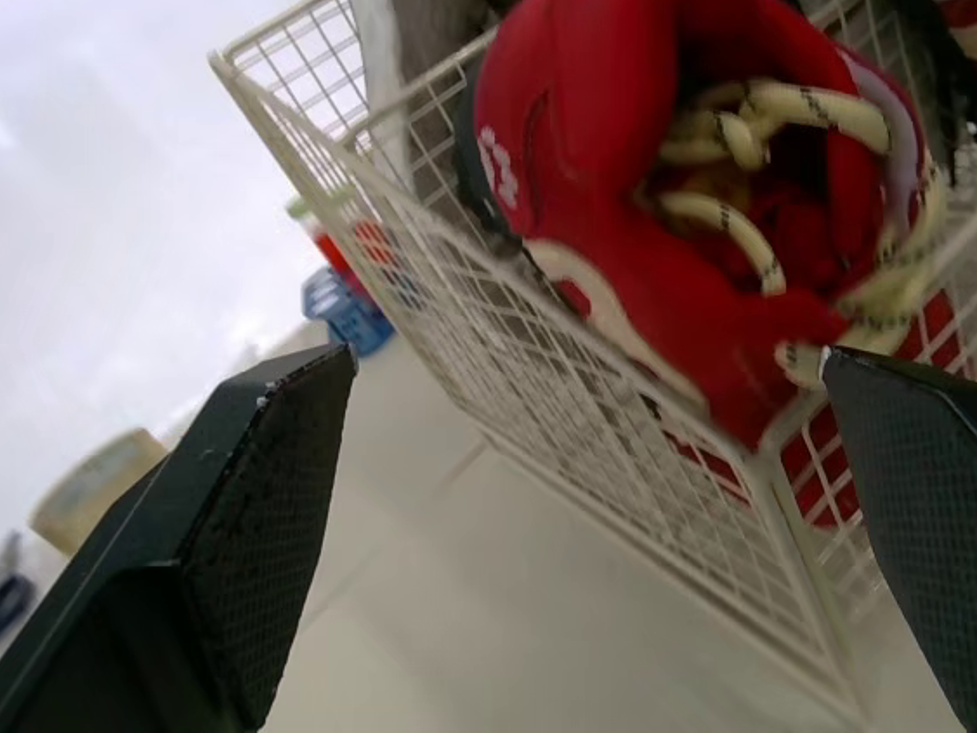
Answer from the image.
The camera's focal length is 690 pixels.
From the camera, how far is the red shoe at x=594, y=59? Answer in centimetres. approximately 11.9 cm
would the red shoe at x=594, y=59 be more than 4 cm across yep
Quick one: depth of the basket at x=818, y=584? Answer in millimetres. approximately 155 mm
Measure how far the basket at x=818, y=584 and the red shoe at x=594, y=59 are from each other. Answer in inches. approximately 4.9 in
